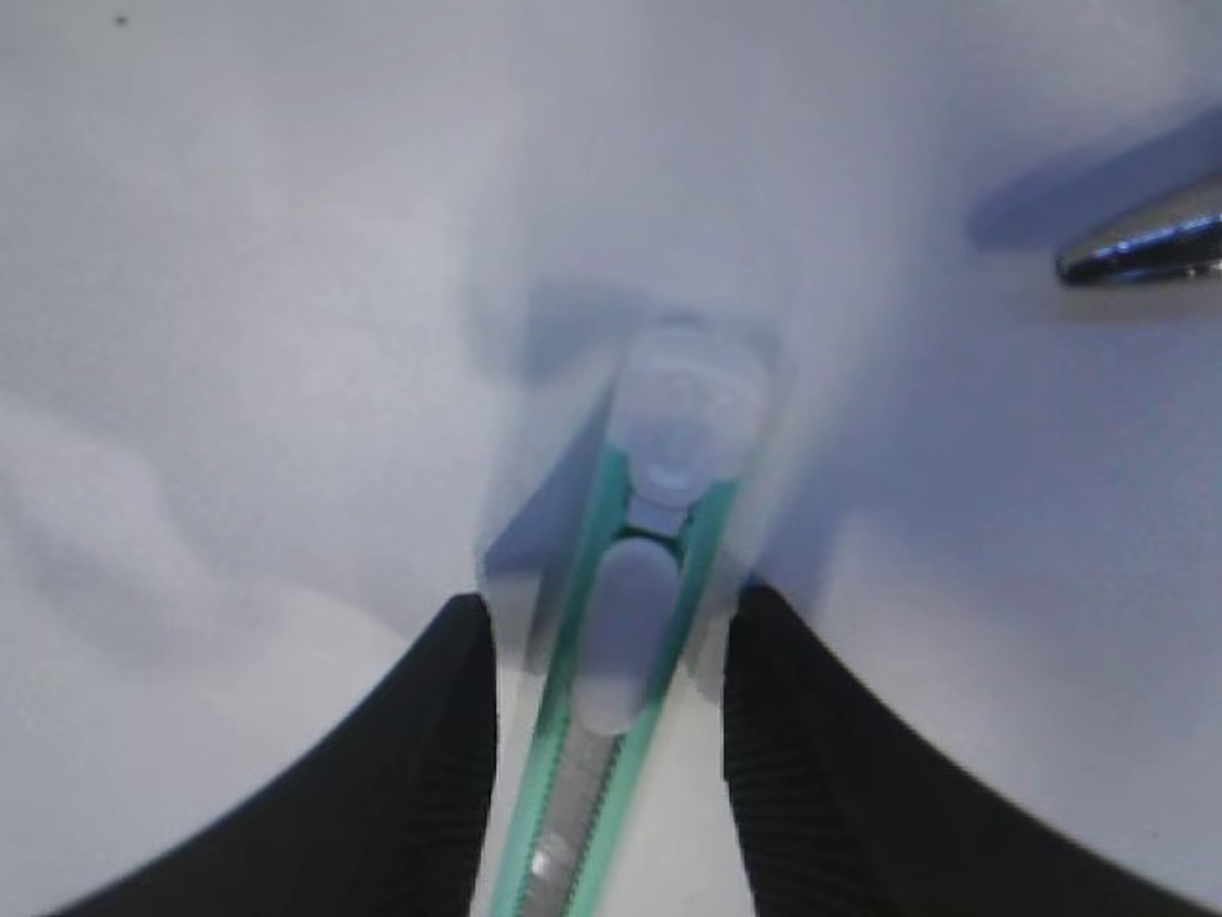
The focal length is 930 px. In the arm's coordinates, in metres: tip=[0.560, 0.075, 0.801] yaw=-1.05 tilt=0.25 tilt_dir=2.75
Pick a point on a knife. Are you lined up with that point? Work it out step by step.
Knife: pixel (640, 574)
Spot straight below the gripper: (605, 618)
Error right in the picture ≈ 0.005 m
Error up in the picture ≈ 0.015 m
Picture right, in the arm's axes = (cos(yaw), sin(yaw)) = (cos(-1.05), sin(-1.05)) = (0.498, -0.867)
Picture up, in the arm's axes = (-sin(yaw), cos(yaw)) = (0.867, 0.498)
Move = error right * picture right + error up * picture up = 0.005 * (0.498, -0.867) + 0.015 * (0.867, 0.498) = (0.015, 0.003) m
Target = tip + move = (0.560, 0.075) + (0.015, 0.003) = (0.575, 0.078) m
Length of the move = sqrt(0.015^2 + 0.003^2) = 0.015 m
Lined up (within 0.02 m)? 0.015 < 0.02, so yes
